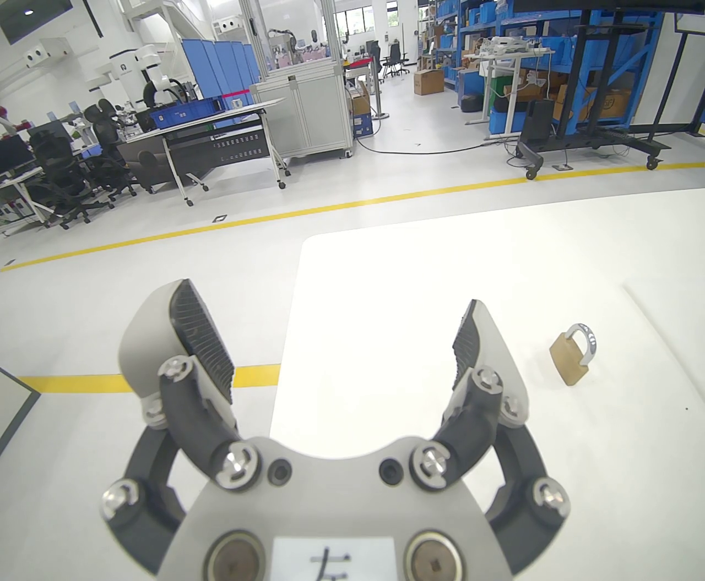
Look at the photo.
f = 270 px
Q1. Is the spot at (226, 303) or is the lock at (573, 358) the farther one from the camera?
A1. spot at (226, 303)

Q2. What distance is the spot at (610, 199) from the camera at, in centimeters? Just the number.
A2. 45.3

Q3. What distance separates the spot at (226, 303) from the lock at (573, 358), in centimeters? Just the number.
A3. 157.5

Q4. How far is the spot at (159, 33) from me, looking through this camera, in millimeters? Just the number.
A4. 5160

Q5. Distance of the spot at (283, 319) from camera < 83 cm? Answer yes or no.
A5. No

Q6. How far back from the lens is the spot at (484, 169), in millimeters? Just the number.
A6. 2216

